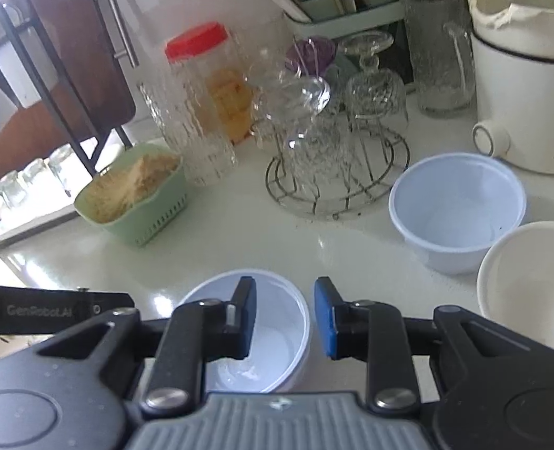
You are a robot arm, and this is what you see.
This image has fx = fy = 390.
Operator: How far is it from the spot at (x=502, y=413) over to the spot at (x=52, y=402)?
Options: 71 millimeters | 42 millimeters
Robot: 71 millimeters
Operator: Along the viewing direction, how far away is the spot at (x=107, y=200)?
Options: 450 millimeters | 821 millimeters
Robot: 450 millimeters
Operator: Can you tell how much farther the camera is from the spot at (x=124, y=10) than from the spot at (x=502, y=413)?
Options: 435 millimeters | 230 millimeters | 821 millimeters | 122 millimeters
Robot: 435 millimeters
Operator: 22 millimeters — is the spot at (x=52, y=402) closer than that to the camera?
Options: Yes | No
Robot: No
